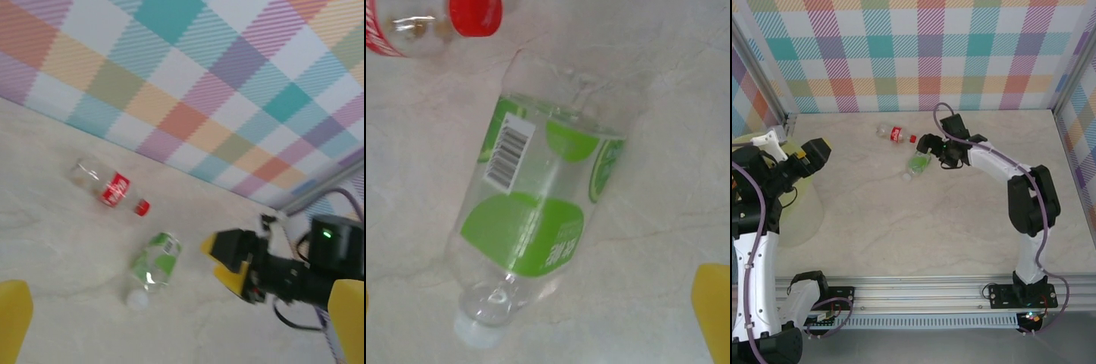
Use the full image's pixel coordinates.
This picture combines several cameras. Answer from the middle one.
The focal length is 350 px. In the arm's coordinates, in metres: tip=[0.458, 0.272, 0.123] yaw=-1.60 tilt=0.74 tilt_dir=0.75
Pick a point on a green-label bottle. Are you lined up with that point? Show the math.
Green-label bottle: at (531, 214)
Going straight down, the gripper lands at: (636, 225)
Gap right in the image ≈ -0.030 m
Gap up in the image ≈ 0.010 m
Image right, in the arm's axes = (cos(yaw), sin(yaw)) = (cos(-1.60), sin(-1.60)) = (-0.029, -1.000)
Image up, in the arm's axes = (-sin(yaw), cos(yaw)) = (1.000, -0.029)
Move = gap right × image right + gap up × image up = -0.030 × (-0.029, -1.000) + 0.010 × (1.000, -0.029) = (0.011, 0.030) m
Target = tip + move = (0.458, 0.272) + (0.011, 0.030) = (0.469, 0.302) m
Distance to move = √(0.011² + 0.030²) = 0.032 m
Lined up (within 0.02 m)? 0.032 ≥ 0.02, so no
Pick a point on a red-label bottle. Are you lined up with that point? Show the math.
Red-label bottle: at (385, 11)
Going straight down, the gripper lands at: (636, 225)
Gap right in the image ≈ -0.128 m
Gap up in the image ≈ 0.124 m
Image right, in the arm's axes = (cos(yaw), sin(yaw)) = (cos(-1.60), sin(-1.60)) = (-0.029, -1.000)
Image up, in the arm's axes = (-sin(yaw), cos(yaw)) = (1.000, -0.029)
Move = gap right × image right + gap up × image up = -0.128 × (-0.029, -1.000) + 0.124 × (1.000, -0.029) = (0.128, 0.124) m
Target = tip + move = (0.458, 0.272) + (0.128, 0.124) = (0.586, 0.396) m
Distance to move = √(0.128² + 0.124²) = 0.178 m
Lined up (within 0.02 m)? 0.178 ≥ 0.02, so no
